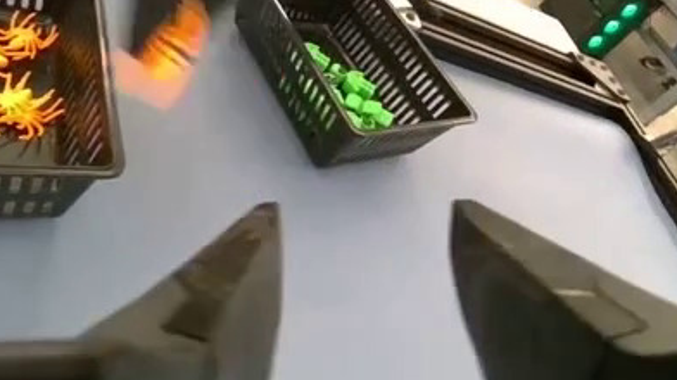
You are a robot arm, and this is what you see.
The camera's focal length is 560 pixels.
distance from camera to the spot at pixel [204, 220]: 28 centimetres.
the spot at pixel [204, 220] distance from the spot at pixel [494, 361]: 21 centimetres.
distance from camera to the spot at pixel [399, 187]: 37 centimetres.
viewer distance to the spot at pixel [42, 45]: 27 centimetres.
